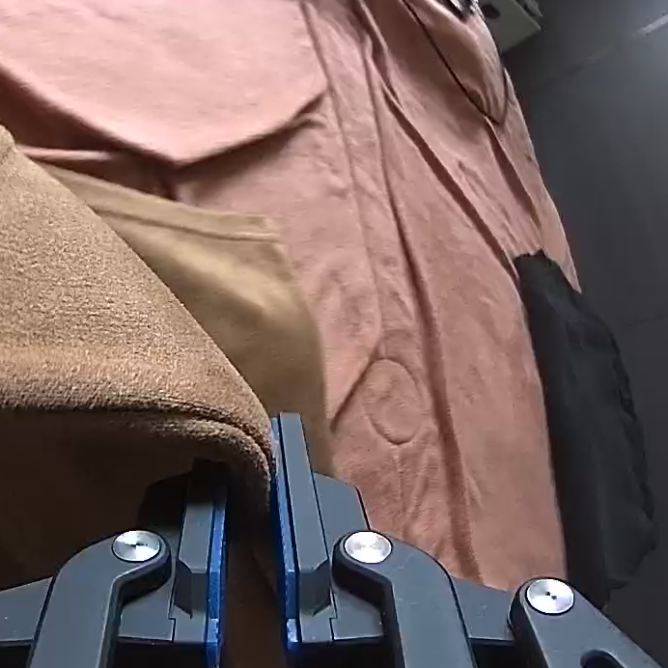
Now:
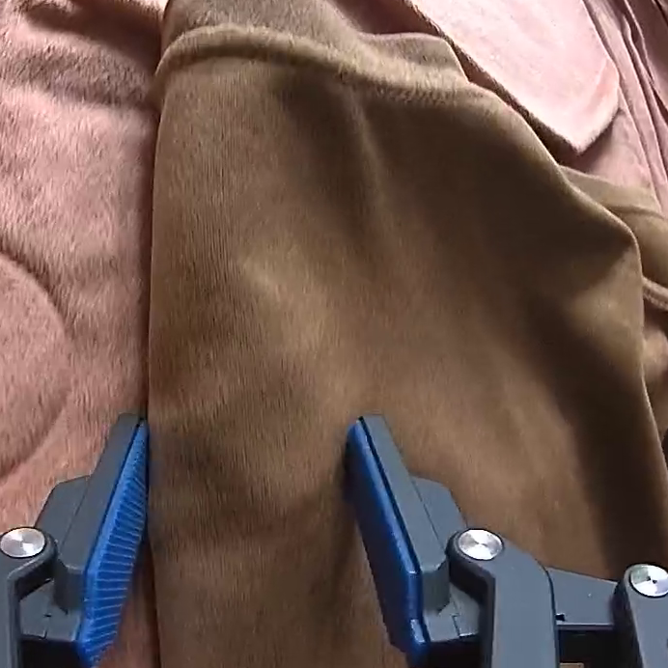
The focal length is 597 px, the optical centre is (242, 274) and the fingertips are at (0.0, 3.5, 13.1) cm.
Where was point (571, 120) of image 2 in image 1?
[198, 137]
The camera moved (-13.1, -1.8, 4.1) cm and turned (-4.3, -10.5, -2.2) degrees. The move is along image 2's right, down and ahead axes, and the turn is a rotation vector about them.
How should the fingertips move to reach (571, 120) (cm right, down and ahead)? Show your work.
In image 1: (198, 137)
Lens distortion: too large to triangulate
Estimated depth ≈ 26.6 cm
Right of the camera ≈ 16.9 cm
Down from the camera ≈ -8.0 cm
From the fingertips = (right, down, depth) − fingertips = (16.9, -8.0, 26.6) − (0.0, 3.5, 13.1) = (16.9, -11.5, 13.5) cm
Would closing now pinch that exact spot? no
